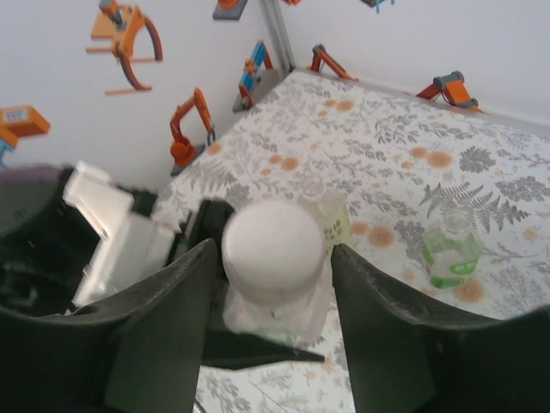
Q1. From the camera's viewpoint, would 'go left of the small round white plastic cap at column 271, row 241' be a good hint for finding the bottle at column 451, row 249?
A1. no

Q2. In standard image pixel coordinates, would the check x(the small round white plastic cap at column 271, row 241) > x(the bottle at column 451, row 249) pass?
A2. no

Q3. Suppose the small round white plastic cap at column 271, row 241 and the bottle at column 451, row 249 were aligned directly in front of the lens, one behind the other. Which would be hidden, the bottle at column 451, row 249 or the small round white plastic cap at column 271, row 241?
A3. the bottle

